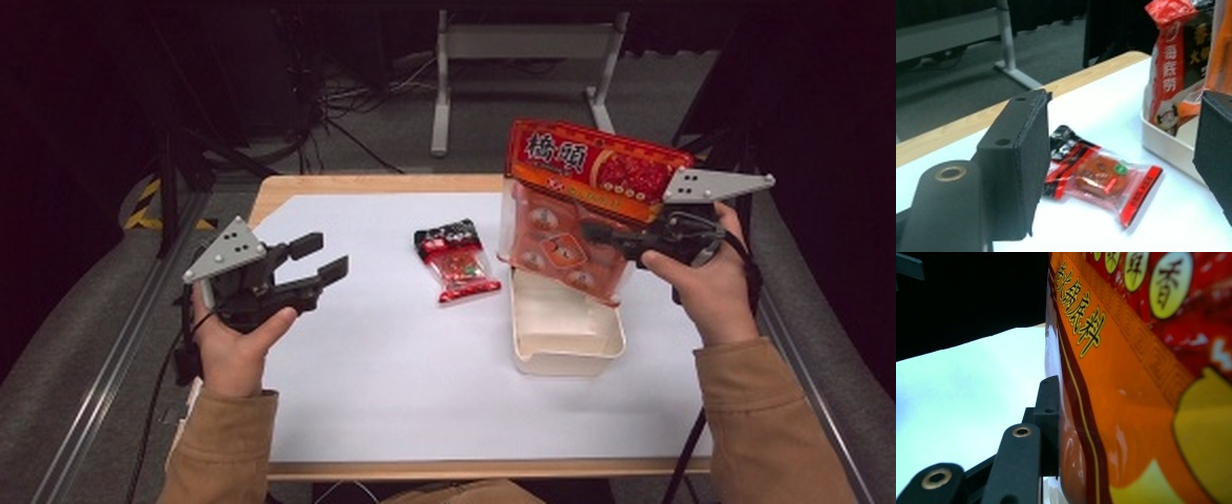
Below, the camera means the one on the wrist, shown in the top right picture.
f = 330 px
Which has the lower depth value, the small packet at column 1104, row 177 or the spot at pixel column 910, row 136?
The small packet at column 1104, row 177
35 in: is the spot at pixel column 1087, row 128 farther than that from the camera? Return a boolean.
False
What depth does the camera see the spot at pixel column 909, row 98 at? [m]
1.893 m
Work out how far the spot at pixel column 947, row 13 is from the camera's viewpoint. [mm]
2138 mm
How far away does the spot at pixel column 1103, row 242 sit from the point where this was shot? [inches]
13.3 in
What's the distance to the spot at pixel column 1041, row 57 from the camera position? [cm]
228.2 cm
